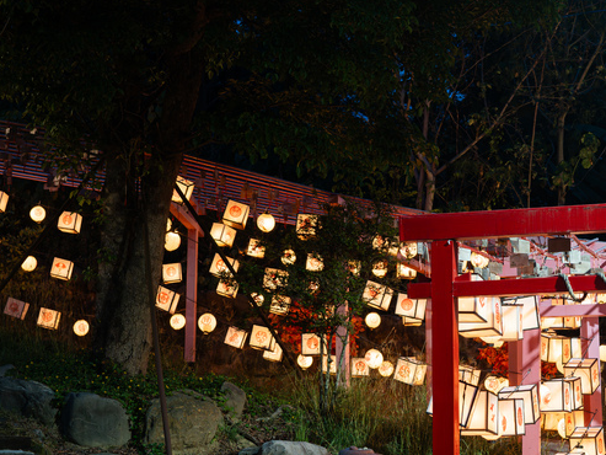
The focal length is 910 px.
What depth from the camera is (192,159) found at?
11751mm

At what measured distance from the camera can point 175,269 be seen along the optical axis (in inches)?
496

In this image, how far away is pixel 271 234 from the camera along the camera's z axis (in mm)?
15922

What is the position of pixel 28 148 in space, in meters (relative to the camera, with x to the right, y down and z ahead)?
(-3.34, -0.98, 11.68)

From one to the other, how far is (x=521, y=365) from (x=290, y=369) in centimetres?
501

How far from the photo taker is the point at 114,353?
10.5 meters

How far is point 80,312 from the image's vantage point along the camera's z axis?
54.5ft

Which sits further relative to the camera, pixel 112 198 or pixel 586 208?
pixel 112 198

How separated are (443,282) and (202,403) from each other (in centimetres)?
480

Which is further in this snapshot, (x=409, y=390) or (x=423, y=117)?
(x=423, y=117)

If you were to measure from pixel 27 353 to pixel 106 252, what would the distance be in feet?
4.58

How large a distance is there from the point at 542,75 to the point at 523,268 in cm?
978

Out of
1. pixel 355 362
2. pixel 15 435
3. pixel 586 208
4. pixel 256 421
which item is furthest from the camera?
pixel 355 362

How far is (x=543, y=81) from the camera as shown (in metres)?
15.7

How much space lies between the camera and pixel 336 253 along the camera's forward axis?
11.6 metres

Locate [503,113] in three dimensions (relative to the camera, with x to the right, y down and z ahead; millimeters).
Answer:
(3314, -1883, 14847)

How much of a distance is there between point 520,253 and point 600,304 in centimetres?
280

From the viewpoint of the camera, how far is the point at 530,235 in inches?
216

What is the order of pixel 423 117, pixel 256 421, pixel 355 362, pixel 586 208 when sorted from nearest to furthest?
1. pixel 586 208
2. pixel 256 421
3. pixel 355 362
4. pixel 423 117

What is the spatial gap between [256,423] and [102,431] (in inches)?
69.9

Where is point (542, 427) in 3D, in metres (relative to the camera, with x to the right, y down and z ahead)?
(2.90, 2.42, 10.84)

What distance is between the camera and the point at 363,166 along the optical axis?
1067 centimetres

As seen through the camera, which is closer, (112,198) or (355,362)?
(112,198)
